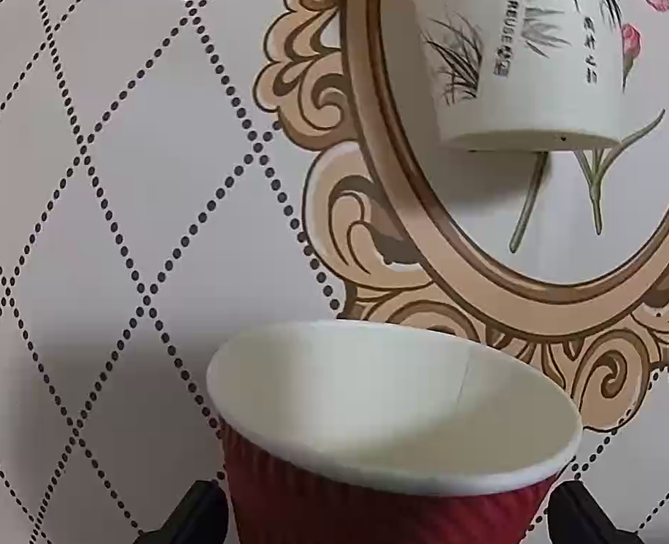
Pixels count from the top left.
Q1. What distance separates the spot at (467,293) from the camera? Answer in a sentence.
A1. I'd estimate 14.3 cm.

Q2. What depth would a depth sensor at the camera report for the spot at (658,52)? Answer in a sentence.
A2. It's 13.9 cm away.

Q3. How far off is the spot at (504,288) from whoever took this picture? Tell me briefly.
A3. Close to 14.2 cm.

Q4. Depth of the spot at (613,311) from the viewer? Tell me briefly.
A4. Estimated at 14.2 cm.

